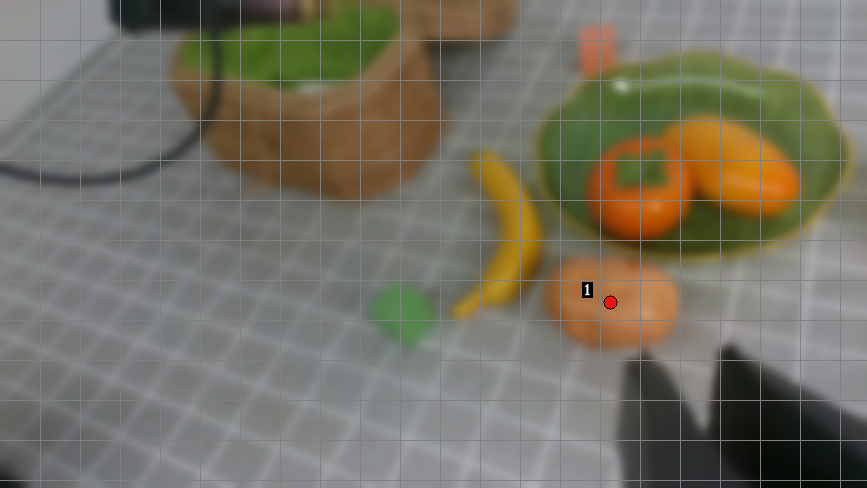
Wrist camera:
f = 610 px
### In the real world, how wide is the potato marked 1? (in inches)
~2.6 inches

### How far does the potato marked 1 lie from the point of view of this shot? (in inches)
~16.8 inches

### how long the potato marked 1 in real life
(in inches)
~3.7 inches

